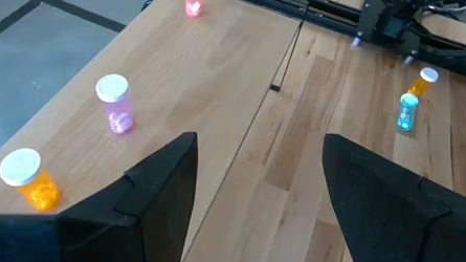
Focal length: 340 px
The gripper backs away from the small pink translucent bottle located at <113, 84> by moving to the right.
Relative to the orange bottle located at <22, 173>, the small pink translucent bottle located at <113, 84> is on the right in the image.
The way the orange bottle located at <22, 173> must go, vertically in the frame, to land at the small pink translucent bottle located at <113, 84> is up.
